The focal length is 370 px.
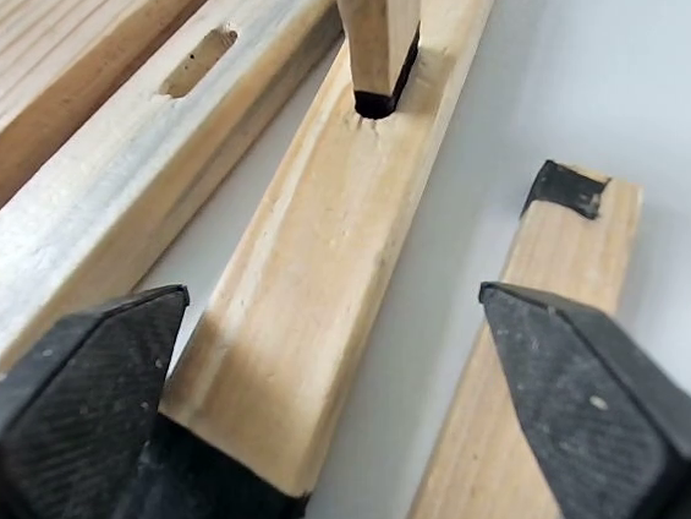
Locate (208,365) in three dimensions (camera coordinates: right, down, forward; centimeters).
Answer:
(-3.2, 2.4, 8.5)

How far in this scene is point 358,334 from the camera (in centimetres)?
8.6

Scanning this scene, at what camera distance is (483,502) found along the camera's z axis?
7.7cm

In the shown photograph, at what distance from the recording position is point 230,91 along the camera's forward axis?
112 mm

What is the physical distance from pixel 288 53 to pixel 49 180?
80 millimetres

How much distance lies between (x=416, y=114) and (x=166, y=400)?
0.096 m

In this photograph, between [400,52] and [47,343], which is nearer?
[47,343]

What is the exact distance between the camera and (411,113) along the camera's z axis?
0.106 m

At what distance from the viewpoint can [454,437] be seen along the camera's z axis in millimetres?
82

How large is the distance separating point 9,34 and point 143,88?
0.189 feet

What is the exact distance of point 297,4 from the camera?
12.6 cm

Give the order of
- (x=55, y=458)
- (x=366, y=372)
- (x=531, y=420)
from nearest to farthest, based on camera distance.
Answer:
(x=55, y=458) → (x=531, y=420) → (x=366, y=372)

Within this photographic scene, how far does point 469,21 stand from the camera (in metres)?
0.121

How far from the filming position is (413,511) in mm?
78

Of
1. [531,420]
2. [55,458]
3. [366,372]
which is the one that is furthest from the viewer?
[366,372]

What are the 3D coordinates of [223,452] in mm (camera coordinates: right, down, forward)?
(-26, 40, 76)

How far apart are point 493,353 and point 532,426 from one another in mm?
16

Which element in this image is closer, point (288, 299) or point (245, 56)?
point (288, 299)

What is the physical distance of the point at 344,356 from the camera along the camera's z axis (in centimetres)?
8.3

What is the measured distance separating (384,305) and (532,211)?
0.048m

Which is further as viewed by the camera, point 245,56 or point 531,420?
point 245,56

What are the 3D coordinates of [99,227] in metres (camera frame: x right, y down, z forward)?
(-0.063, -0.008, 0.095)

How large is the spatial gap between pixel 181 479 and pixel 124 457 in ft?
0.039
